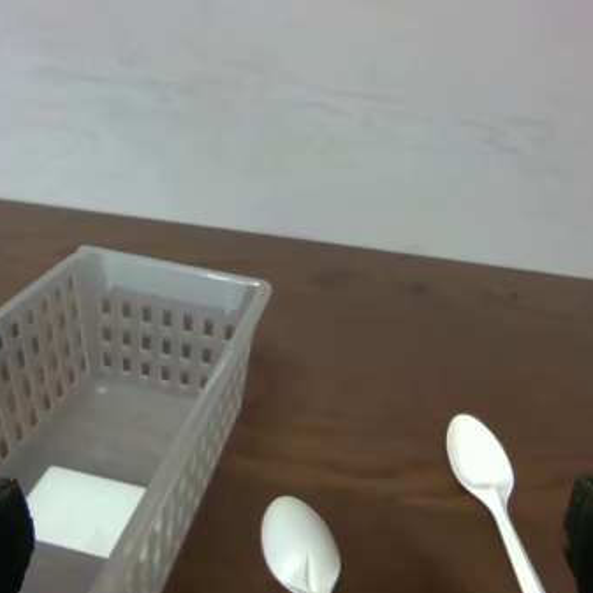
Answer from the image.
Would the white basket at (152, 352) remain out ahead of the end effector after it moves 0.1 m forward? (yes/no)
Yes
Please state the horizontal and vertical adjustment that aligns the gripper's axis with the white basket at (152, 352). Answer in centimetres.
8.7 left / 10.1 down
